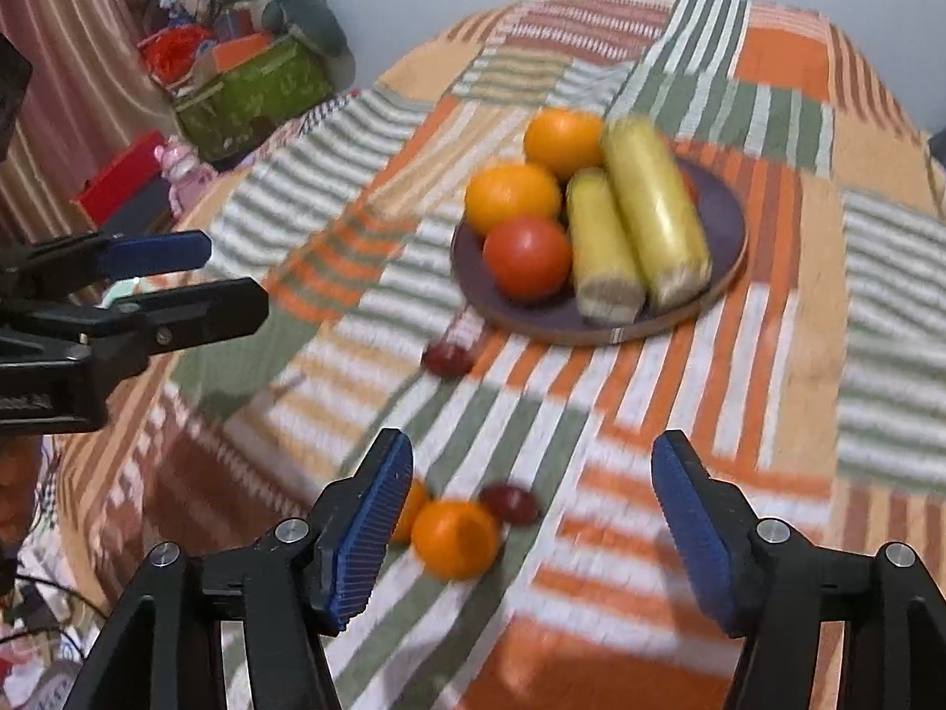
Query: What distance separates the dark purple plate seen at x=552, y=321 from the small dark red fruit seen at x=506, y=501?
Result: The distance is about 10.6 cm.
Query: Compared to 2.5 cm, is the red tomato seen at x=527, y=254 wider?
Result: Yes
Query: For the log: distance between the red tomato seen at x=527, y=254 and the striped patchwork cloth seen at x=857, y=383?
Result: About 19.2 cm.
